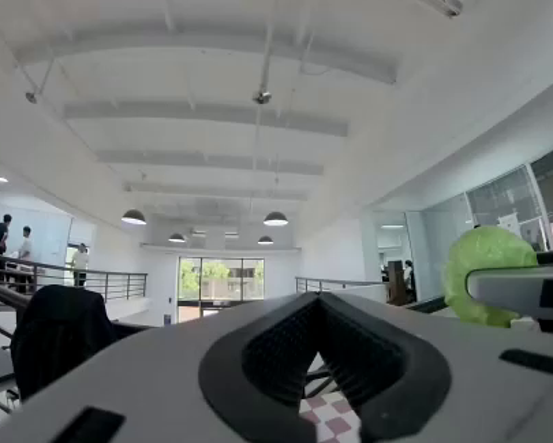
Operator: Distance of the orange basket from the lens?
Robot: I can't see the orange basket here.
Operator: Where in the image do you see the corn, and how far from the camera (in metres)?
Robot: I don't see the corn anywhere in the frame.
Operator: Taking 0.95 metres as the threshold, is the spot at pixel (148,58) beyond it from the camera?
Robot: Yes
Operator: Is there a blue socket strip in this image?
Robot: No
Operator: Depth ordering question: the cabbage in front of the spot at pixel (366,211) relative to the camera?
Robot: Yes
